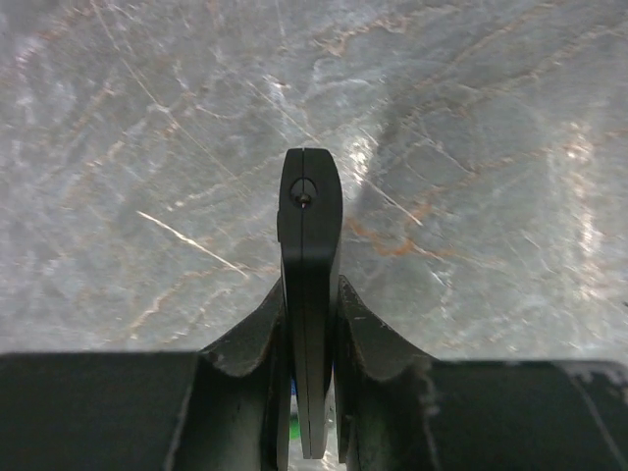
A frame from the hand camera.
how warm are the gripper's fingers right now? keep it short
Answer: can't tell from a photo
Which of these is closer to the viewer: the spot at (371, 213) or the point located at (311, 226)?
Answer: The point located at (311, 226)
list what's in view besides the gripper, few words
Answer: slim black object, grey marbled surface, bits of blue and green
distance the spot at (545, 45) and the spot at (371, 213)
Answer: 82 millimeters
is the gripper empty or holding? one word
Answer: holding
